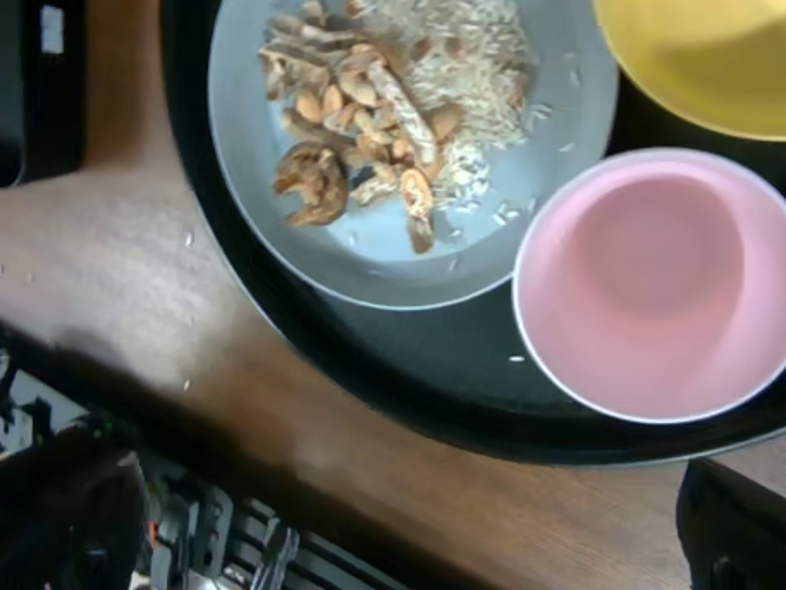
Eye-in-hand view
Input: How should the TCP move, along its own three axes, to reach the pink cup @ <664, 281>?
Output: 0.102 meters to the right, then 0.023 meters down, then 0.132 meters forward
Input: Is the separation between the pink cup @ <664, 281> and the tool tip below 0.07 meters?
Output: No
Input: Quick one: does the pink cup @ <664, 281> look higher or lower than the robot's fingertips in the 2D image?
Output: Higher
